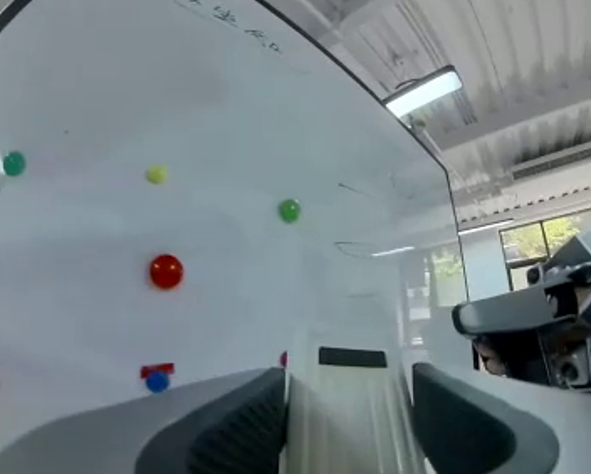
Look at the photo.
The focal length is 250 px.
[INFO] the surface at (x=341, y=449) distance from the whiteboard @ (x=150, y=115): 31.1 cm
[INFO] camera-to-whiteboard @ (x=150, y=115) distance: 24.2 cm
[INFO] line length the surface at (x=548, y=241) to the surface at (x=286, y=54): 588.8 cm
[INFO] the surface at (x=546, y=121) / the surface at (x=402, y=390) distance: 337.0 cm
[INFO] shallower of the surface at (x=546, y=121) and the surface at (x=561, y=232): the surface at (x=546, y=121)
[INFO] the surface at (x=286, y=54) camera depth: 41.0 cm
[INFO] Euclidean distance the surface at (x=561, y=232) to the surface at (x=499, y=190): 241.7 cm
